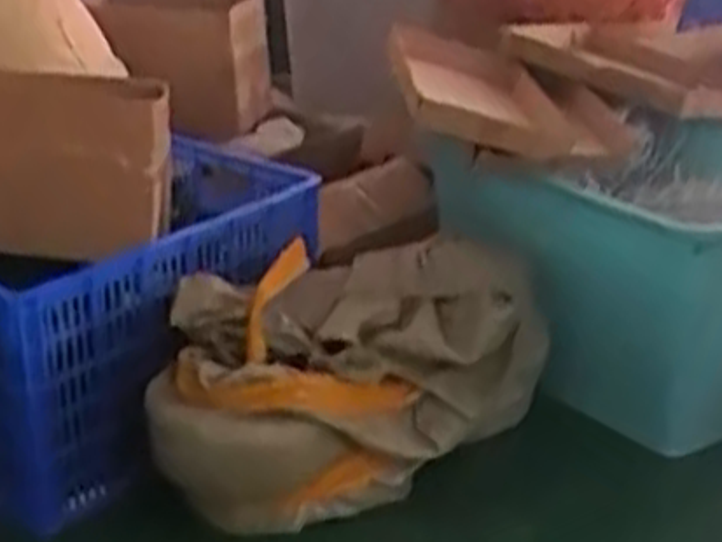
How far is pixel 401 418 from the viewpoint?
1.742 metres

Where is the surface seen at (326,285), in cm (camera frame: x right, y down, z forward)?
(-5.5, 2.4, 192.7)

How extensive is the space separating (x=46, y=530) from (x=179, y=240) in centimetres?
44.4

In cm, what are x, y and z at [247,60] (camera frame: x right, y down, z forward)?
(-22.3, -41.5, 241.4)

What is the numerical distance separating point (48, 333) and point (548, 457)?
82.2 cm

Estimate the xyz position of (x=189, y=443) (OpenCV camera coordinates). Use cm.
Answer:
(-23.5, 23.6, 168.3)

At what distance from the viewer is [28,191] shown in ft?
5.603

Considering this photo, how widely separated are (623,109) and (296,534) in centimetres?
88.5

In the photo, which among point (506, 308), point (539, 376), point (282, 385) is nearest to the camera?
point (282, 385)

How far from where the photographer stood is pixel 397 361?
176.7 centimetres

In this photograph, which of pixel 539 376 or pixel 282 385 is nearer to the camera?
pixel 282 385

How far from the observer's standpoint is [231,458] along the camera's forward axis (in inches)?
65.33

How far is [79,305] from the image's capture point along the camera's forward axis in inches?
65.38

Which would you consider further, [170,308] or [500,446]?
[500,446]

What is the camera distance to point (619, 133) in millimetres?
2028

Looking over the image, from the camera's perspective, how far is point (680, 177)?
2.013 meters

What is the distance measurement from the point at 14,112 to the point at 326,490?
2.259ft

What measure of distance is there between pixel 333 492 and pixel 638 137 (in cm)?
79.4

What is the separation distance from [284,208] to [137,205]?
0.841 feet

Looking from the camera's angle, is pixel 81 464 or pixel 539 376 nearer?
pixel 81 464

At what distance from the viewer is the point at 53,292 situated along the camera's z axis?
5.332 feet

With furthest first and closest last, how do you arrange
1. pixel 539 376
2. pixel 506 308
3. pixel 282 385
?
pixel 539 376
pixel 506 308
pixel 282 385

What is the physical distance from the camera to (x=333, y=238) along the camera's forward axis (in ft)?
7.276
